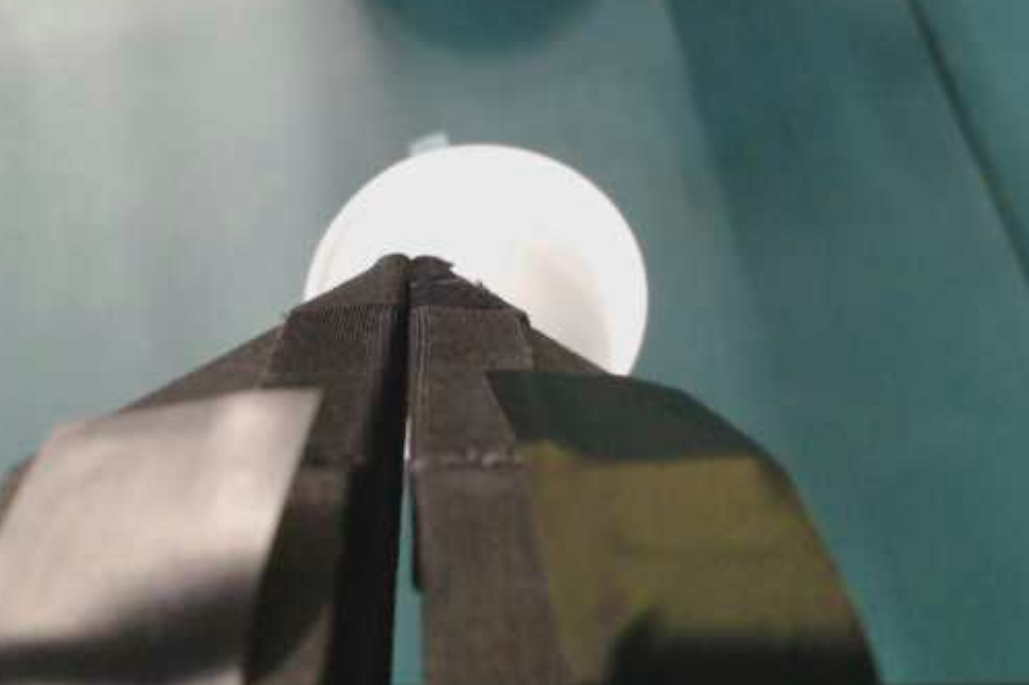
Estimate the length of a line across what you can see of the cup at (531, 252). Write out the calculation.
Actual size ≈ 7.4 cm
Edges: (342, 208), (647, 279)
Apparent size = sqrt((647 - 342)^2 + (279 - 208)^2) = 313 px
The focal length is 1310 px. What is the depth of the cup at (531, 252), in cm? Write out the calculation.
Distance = focal length * actual size / apparent size = 1310 * 7.4 / 313 = 31.0 cm
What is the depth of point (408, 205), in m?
0.322
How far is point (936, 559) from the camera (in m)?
0.317
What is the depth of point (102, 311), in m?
0.388
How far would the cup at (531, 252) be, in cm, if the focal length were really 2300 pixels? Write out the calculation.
Distance = focal length * actual size / apparent size = 2300 * 7.4 / 313 = 54.4 cm
